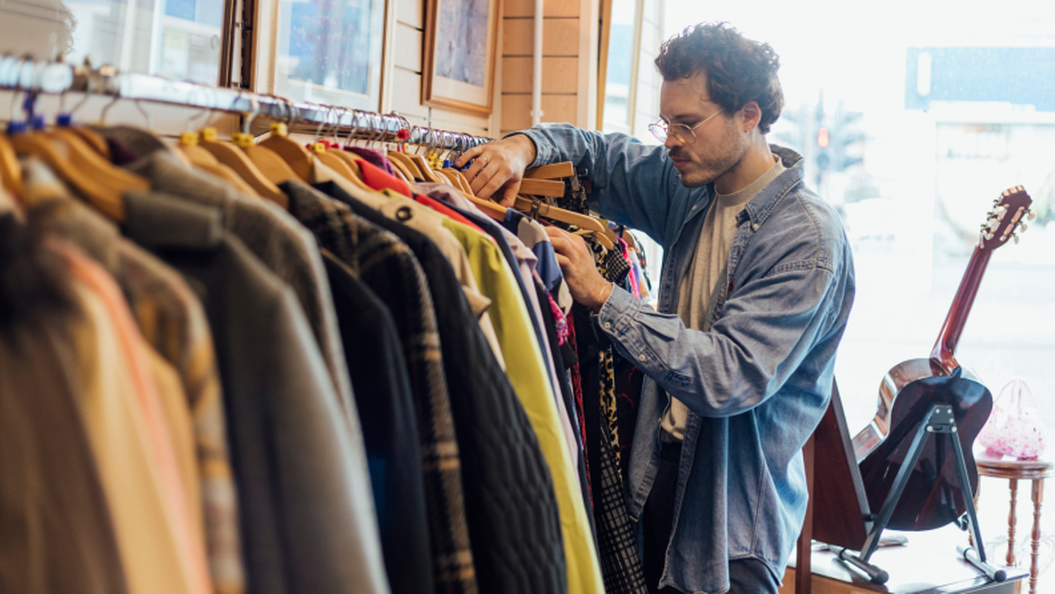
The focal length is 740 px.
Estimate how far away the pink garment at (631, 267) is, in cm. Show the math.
Endpoints: (623, 239), (637, 298)
Physical span ≈ 11.5 cm
Span in pixels = √((637 − 623)² + (298 − 239)²) = 61 px
Depth = focal length × physical span ÷ span in pixels = 740 × 11.5 ÷ 61 = 139.5 cm
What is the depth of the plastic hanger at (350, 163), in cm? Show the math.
Endpoints: (327, 143), (369, 188)
Physical span ≈ 7.9 cm
Span in pixels = √((369 − 327)² + (188 − 143)²) = 62 px
Depth = focal length × physical span ÷ span in pixels = 740 × 7.9 ÷ 62 = 94.3 cm
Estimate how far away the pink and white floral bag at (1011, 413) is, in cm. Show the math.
Endpoints: (1017, 378), (1017, 458)
Physical span ≈ 27.0 cm
Span in pixels = 458 − 378 = 80 px
Depth = focal length × physical span ÷ span in pixels = 740 × 27.0 ÷ 80 = 249.8 cm
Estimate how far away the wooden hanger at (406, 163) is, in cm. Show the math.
Endpoints: (389, 150), (424, 180)
Physical span ≈ 7.1 cm
Span in pixels = √((424 − 389)² + (180 − 150)²) = 46 px
Depth = focal length × physical span ÷ span in pixels = 740 × 7.1 ÷ 46 = 114.2 cm
